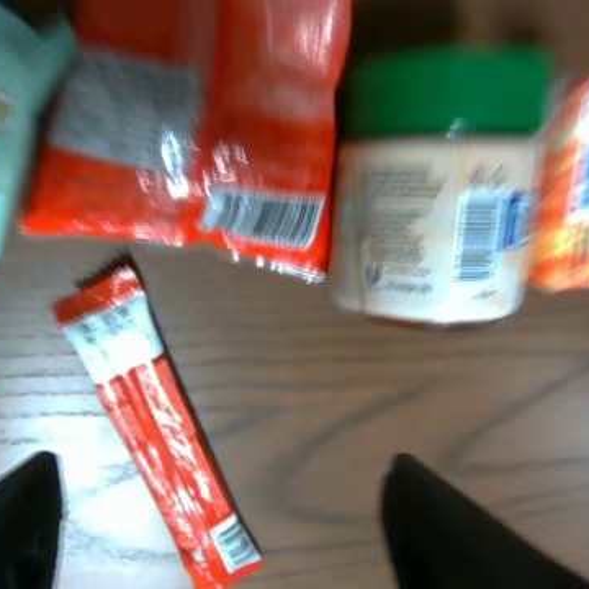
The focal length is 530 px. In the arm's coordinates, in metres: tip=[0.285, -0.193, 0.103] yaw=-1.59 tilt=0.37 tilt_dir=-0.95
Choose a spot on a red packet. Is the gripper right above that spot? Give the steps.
Red packet: at (107, 321)
Going straight down, the gripper lands at: (127, 321)
Error right in the image ≈ -0.007 m
Error up in the image ≈ 0.000 m
Image right, in the arm's axes = (cos(yaw), sin(yaw)) = (cos(-1.59), sin(-1.59)) = (-0.019, -1.000)
Image up, in the arm's axes = (-sin(yaw), cos(yaw)) = (1.000, -0.019)
Move = error right * image right + error up * image up = -0.007 * (-0.019, -1.000) + 0.000 * (1.000, -0.019) = (0.000, 0.007) m
New position = tip + move = (0.285, -0.193) + (0.000, 0.007) = (0.285, -0.186) m
Distance to move = sqrt(0.000^2 + 0.007^2) = 0.007 m
Lined up (within 0.02 m)? 0.007 < 0.02, so yes
